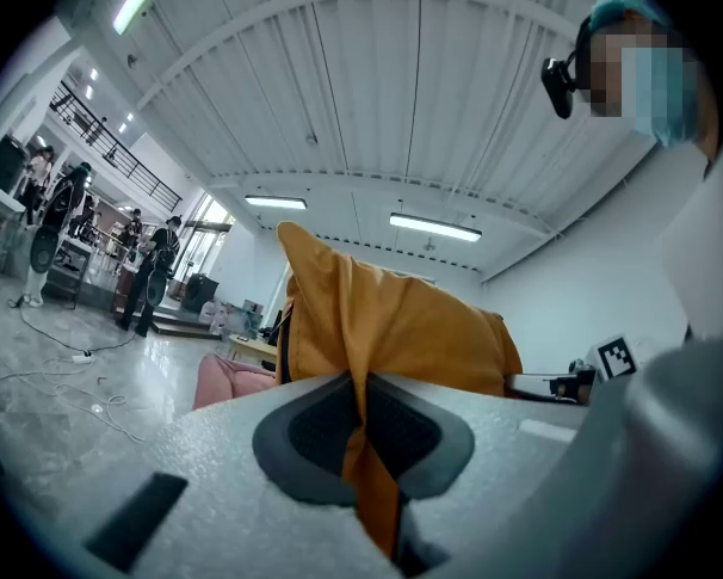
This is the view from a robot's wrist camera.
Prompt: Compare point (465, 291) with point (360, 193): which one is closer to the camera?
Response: The nearer one is point (360, 193).

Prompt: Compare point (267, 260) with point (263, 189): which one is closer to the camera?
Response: The nearer one is point (263, 189).

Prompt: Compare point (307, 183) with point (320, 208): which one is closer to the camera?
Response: The nearer one is point (307, 183).

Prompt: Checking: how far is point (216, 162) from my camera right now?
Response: Depth: 2.11 meters.

